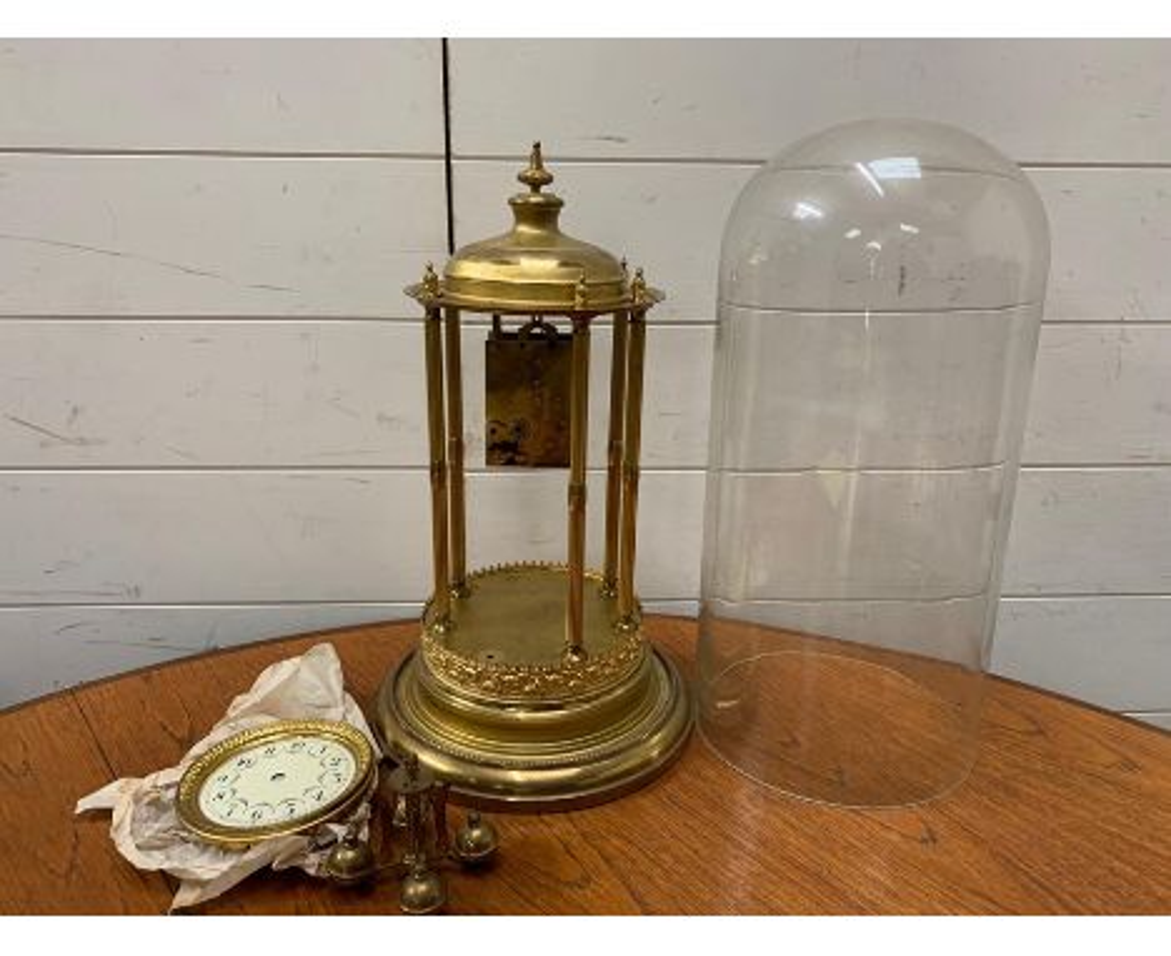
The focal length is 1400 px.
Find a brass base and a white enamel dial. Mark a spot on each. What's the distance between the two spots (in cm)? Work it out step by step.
Brass base: at (536, 724), depth ≈ 76.9 cm
White enamel dial: at (276, 782), depth ≈ 73.8 cm
Offset across the image ≈ 13.8 cm
Depth offset = 76.9 - 73.8 = 3.1 cm
Total distance = √(offset across the image² + depth offset²) = √(13.8² + 3.1²) = 14.1 cm
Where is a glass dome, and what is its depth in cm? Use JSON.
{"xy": [864, 456], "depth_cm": 93.5}
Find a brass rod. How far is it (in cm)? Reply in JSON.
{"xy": [579, 489], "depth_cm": 75.0}
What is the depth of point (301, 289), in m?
0.949
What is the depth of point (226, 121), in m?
0.904
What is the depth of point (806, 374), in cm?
90.7
